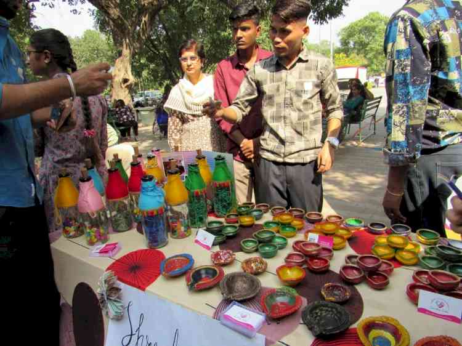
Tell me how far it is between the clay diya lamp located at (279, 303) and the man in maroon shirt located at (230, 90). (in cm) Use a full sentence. The segment joining the clay diya lamp located at (279, 303) and the man in maroon shirt located at (230, 90) has a length of 126 cm.
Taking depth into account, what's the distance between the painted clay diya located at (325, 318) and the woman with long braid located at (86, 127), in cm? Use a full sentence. The segment joining the painted clay diya located at (325, 318) and the woman with long braid located at (86, 127) has a length of 135 cm.
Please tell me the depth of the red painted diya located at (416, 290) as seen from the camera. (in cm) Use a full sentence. The red painted diya located at (416, 290) has a depth from the camera of 106 cm.
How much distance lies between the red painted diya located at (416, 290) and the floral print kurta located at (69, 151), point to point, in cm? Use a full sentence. Measured in 3D, the distance from the red painted diya located at (416, 290) to the floral print kurta located at (69, 151) is 146 cm.
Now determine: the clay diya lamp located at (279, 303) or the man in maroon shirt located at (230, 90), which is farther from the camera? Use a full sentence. Of the two, the clay diya lamp located at (279, 303) and the man in maroon shirt located at (230, 90), the farther is the man in maroon shirt.
